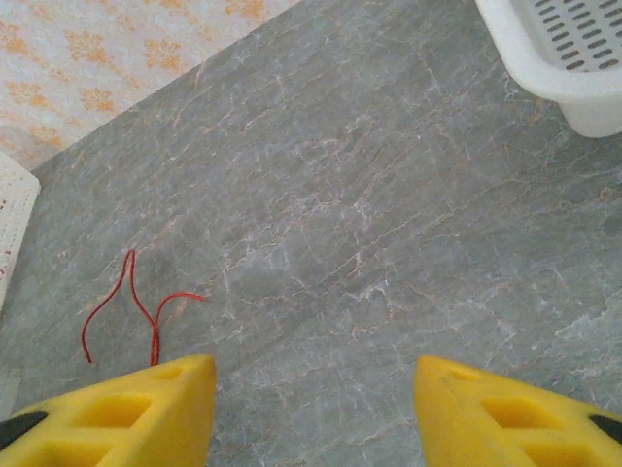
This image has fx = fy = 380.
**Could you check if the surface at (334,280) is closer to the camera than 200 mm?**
nope

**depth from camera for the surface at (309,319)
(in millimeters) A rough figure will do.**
It's 303 mm away.

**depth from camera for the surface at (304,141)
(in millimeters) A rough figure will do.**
The surface at (304,141) sits about 372 mm away.

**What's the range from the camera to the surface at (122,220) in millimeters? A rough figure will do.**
The camera is 488 mm from the surface at (122,220).

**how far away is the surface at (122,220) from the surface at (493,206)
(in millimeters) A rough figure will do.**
Estimated: 435 mm.

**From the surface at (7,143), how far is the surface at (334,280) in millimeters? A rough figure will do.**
About 662 mm apart.

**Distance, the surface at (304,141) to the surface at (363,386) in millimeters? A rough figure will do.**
roughly 228 mm

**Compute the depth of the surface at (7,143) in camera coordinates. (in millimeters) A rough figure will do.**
I'd say 639 mm.

